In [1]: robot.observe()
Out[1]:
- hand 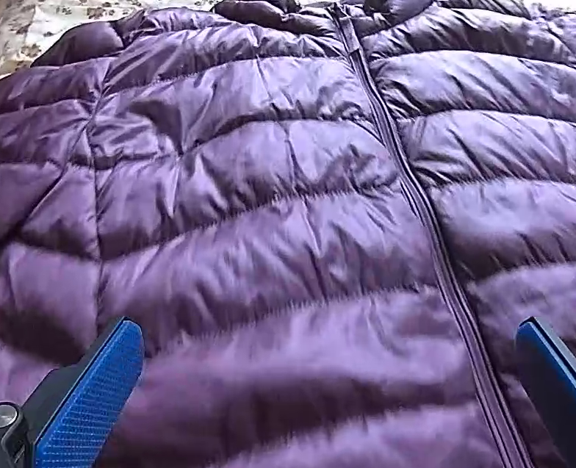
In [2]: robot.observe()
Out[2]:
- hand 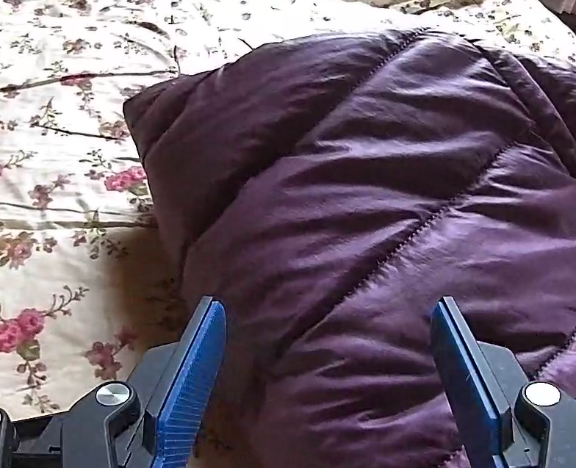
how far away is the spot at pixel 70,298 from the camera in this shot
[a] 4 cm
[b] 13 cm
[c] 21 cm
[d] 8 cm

c

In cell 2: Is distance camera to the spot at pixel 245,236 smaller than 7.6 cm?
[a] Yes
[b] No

b

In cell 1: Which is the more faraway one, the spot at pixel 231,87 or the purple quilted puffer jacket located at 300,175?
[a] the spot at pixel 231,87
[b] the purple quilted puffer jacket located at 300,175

a

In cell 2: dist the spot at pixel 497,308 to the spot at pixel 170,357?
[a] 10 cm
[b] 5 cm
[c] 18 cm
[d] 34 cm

a

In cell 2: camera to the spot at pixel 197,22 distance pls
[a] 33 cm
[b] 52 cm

b

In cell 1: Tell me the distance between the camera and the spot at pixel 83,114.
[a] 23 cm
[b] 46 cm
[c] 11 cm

a

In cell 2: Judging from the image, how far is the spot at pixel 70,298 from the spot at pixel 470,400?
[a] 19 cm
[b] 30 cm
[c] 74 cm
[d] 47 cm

a

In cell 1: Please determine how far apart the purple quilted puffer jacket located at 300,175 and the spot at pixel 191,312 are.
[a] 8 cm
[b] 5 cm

a

